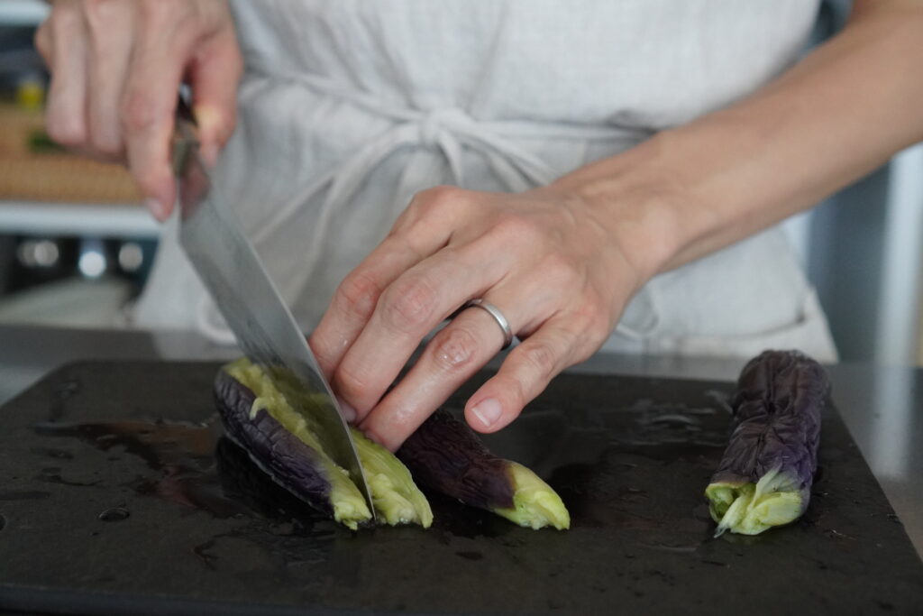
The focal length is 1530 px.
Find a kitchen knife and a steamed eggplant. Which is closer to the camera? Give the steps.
Kitchen knife: at (254, 300), depth: about 55.6 cm
Steamed eggplant: at (309, 456), depth: about 49.5 cm
Compare the depths: 49.5 < 55.6
Closer to the camera: steamed eggplant
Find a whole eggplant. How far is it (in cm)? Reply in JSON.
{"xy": [770, 444], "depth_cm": 49.1}
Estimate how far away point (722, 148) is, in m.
0.608
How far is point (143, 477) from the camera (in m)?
0.507
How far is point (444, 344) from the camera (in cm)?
50.5
